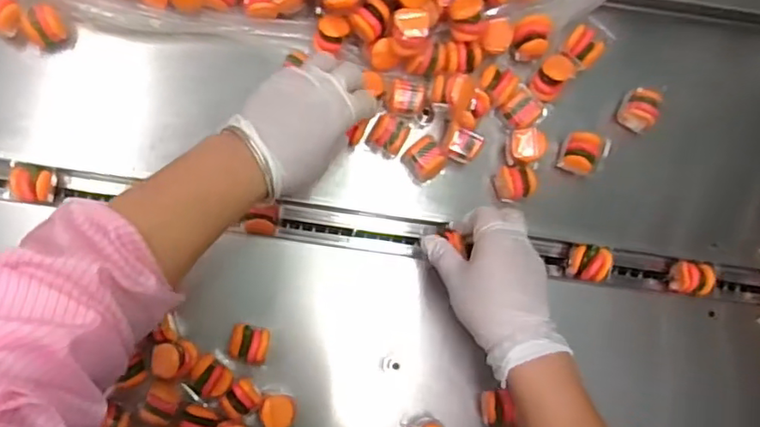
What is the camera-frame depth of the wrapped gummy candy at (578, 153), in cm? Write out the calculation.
Edges: (557, 153), (606, 153)
Physical size across the line of sight ≈ 4.5 cm
Size in pixels = 606 - 557 = 49 px
Focal length ≈ 590 px
Depth = focal length * physical size / size in pixels = 590 * 4.5 / 49 = 54.2 cm
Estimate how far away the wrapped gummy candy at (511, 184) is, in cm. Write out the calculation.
Edges: (491, 184), (537, 184)
Physical size across the line of sight ≈ 4.2 cm
Size in pixels = 537 - 491 = 46 px
Depth = focal length * physical size / size in pixels = 590 * 4.2 / 46 = 53.9 cm
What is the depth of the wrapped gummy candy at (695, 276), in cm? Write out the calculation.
Edges: (667, 279), (717, 278)
Physical size across the line of sight ≈ 4.8 cm
Size in pixels = sqrt((717 - 667)^2 + (279 - 278)^2) = 50 px
Depth = focal length * physical size / size in pixels = 590 * 4.8 / 50 = 56.6 cm
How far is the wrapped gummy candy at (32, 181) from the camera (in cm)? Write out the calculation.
Edges: (7, 184), (58, 184)
Physical size across the line of sight ≈ 4.4 cm
Size in pixels = 58 - 7 = 51 px
Depth = focal length * physical size / size in pixels = 590 * 4.4 / 51 = 50.9 cm
